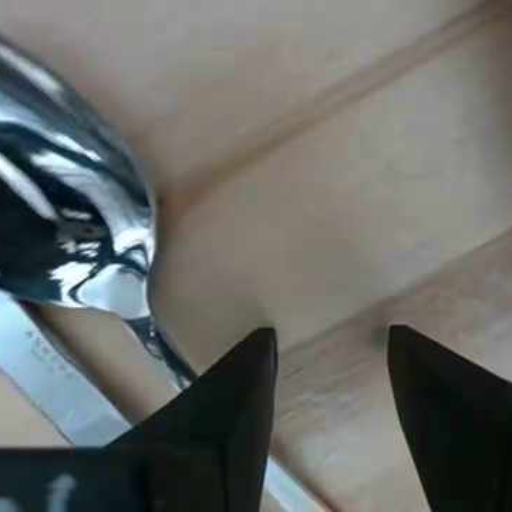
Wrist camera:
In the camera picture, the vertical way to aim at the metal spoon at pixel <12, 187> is up.
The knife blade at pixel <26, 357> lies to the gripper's left.
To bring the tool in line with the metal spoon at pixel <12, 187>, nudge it left.
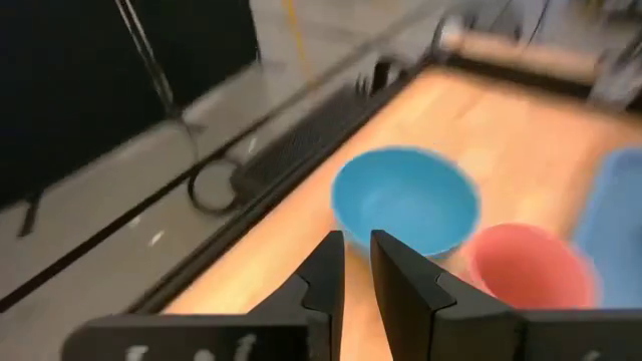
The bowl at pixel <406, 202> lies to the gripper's right.
